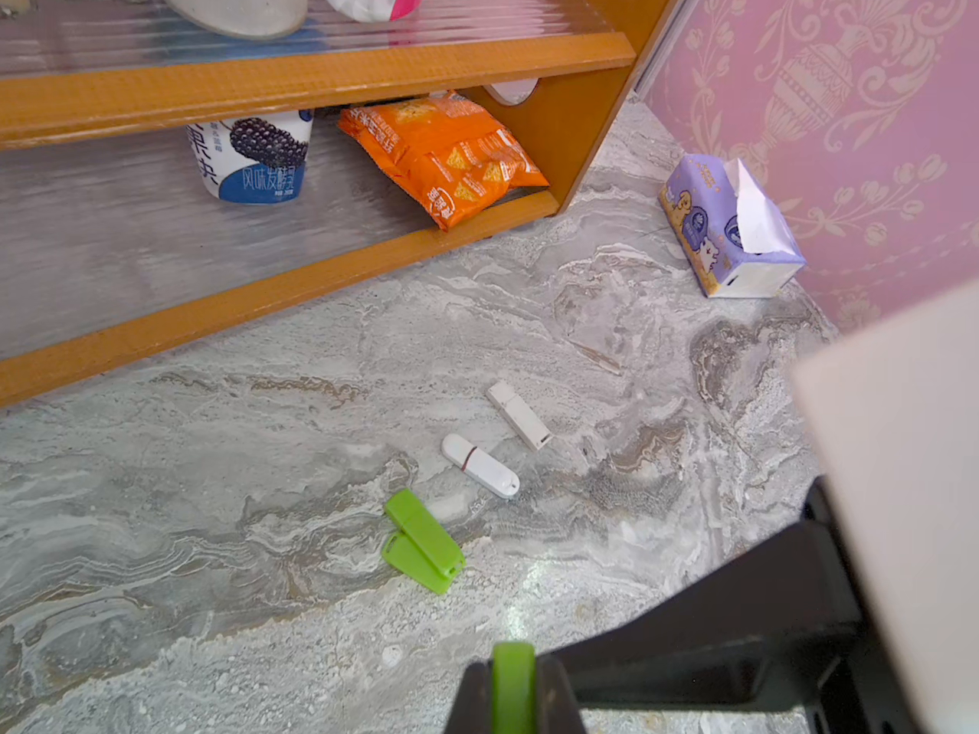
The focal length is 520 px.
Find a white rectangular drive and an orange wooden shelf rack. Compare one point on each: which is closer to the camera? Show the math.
White rectangular drive: at (518, 414), depth ~ 37.6 cm
Orange wooden shelf rack: at (184, 92), depth ~ 20.6 cm
Compare the depths: 20.6 < 37.6
Closer: orange wooden shelf rack
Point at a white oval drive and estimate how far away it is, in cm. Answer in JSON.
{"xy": [479, 463], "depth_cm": 34.5}
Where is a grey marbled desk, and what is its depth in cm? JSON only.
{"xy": [104, 617], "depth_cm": 24.8}
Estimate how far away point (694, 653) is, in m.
0.101
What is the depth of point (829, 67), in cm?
56.7
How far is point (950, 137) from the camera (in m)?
0.511
